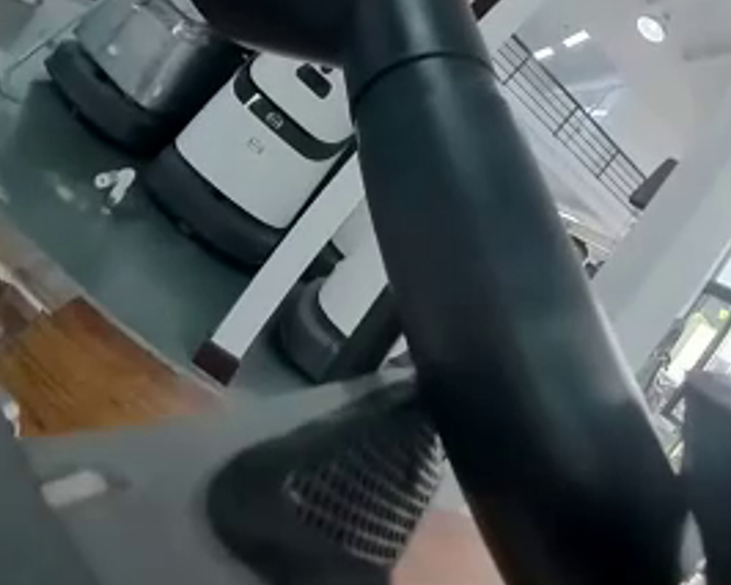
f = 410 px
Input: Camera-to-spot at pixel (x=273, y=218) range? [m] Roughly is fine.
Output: About 2.0 m
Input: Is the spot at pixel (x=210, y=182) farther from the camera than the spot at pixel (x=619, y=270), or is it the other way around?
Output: The spot at pixel (x=210, y=182)
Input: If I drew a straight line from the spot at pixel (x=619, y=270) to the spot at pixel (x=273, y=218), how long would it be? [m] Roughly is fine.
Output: About 1.5 m
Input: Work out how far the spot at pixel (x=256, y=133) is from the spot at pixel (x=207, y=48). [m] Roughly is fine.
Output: About 0.6 m
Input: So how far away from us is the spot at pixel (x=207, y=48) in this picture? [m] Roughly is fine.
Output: About 1.9 m
